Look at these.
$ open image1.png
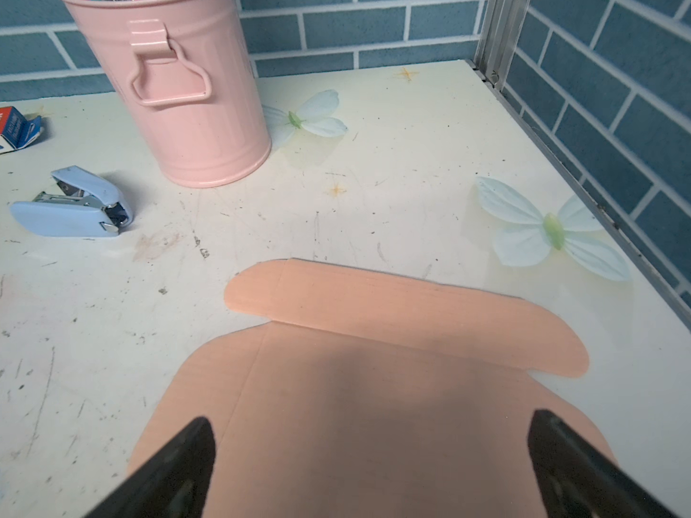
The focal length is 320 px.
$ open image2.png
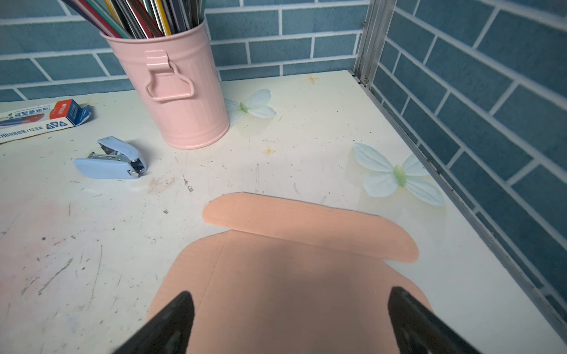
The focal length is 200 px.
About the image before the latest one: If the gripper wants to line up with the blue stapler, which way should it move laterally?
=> Left
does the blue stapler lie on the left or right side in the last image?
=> Left
